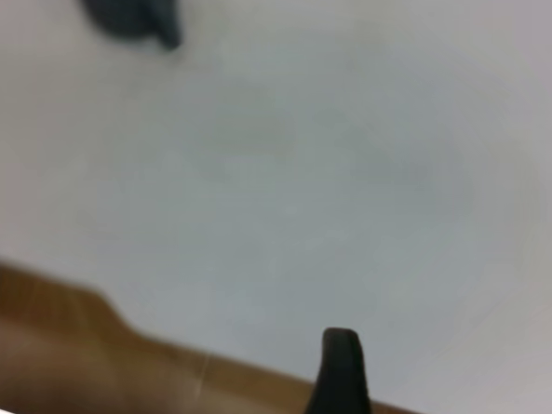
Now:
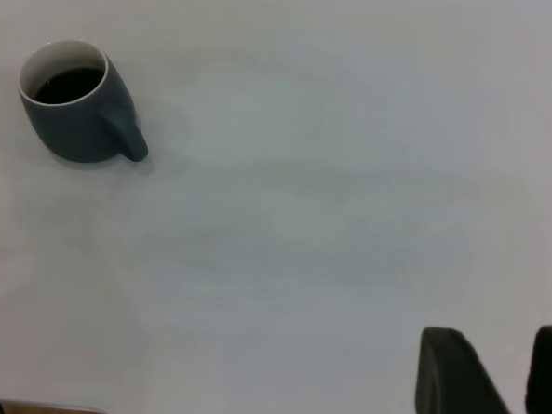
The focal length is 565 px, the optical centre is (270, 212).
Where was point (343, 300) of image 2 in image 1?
[339, 238]
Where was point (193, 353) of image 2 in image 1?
[190, 260]
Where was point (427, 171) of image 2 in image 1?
[449, 127]
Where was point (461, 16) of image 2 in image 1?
out of view
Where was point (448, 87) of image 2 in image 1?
[492, 42]
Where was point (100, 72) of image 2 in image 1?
out of view
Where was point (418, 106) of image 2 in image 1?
[457, 56]
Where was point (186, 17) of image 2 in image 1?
out of view
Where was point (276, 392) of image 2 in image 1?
[261, 310]
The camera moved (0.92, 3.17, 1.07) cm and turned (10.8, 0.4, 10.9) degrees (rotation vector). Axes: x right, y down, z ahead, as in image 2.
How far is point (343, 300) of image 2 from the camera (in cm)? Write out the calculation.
Match in image 1: (339, 238)
Lens distortion: small
Without the rotation = (339, 238) rotated by (-10.8, -0.4, -10.9) degrees = (351, 333)
Shift in y = 333 - 300 = 33 px
Pixels from centre = 333 - 212 = 121 px
Depth = (focal length * move down - pixels from centre * move ahead) / shift = (565 * 3.17 - 121 * 1.07) / 33 = (1791.05 - 129.47) / 33 = 1661.58 / 33 = 50.4 cm
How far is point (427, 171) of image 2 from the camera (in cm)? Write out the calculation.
Match in image 1: (449, 127)
Lens distortion: small
Without the rotation = (449, 127) rotated by (-10.8, -0.4, -10.9) degrees = (433, 202)
Shift in y = 202 - 171 = 31 px
Pixels from centre = 202 - 212 = -10 px
Depth = (focal length * move down - pixels from centre * move ahead) / shift = (565 * 3.17 - (-10) * 1.07) / 31 = (1791.05 - (-10.7)) / 31 = 1801.75 / 31 = 58.1 cm
